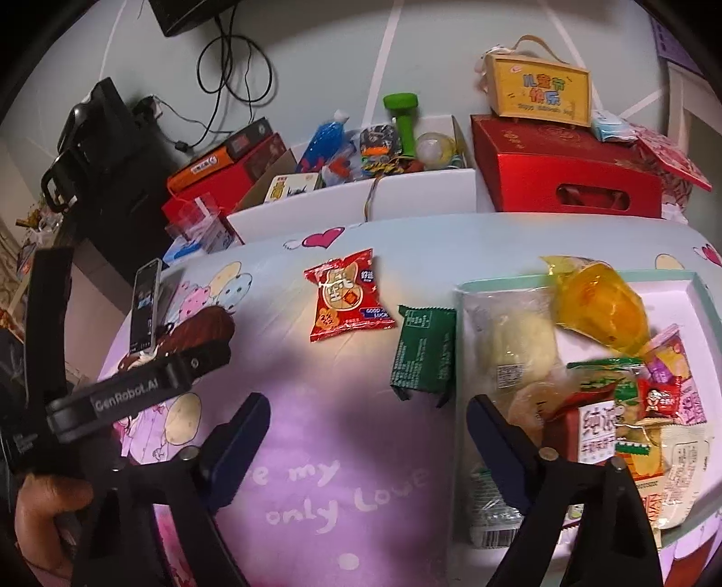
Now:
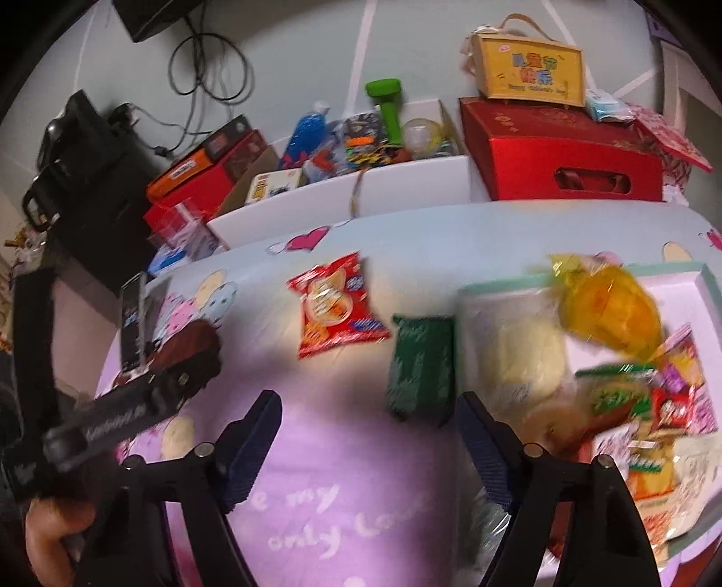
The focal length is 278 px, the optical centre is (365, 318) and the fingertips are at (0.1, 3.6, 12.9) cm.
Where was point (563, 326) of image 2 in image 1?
[554, 320]
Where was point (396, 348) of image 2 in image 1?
[401, 334]
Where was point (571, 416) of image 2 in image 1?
[560, 396]
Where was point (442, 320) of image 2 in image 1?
[445, 311]
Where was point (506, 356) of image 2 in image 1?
[501, 344]
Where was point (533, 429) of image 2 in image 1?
[524, 408]
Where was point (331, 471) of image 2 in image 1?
[333, 446]
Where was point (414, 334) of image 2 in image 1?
[418, 323]
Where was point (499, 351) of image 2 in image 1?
[495, 339]
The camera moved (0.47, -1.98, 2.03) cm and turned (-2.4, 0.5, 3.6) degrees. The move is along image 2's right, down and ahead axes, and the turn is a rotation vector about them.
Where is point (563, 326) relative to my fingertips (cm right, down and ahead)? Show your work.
Match in image 1: (554, 320)
Lens distortion: too large to triangulate
Estimated depth ≈ 14.8 cm
Right of the camera ≈ 12.9 cm
Down from the camera ≈ 0.5 cm
Offset = (right, down, depth) − fingertips = (12.9, 0.5, 14.8) − (0.1, 3.6, 12.9) = (12.8, -3.1, 1.9) cm
Between the fingers? no
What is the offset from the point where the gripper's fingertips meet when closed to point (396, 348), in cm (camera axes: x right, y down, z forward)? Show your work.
Match in image 1: (401, 334)
Lens distortion: small
With the camera's turn undone = (401, 334) rotated by (2.4, -0.5, -3.6) degrees = (399, 320)
Disparity in y = 320 − 348 = -28 px
Pixels from centre = 320 − 318 = 2 px
Depth = (focal length × move down − pixels from centre × move ahead) / disparity = (278 × (-1.98) − 2 × 2.03) / (-28) = (-550.44 − 4.06) / (-28) = -554.5 / (-28) = 19.8 cm
Right of the camera = (x − centre x) × depth / focal length = (396 − 365) × 19.8 / 278 = 2.2 cm
Down from the camera = (y − centre y) × depth / focal length = (348 − 318) × 19.8 / 278 = 2.1 cm
Offset = (right, down, depth) − fingertips = (2.2, 2.1, 19.8) − (0.1, 3.6, 12.9) = (2.1, -1.5, 6.9) cm
Between the fingers? no
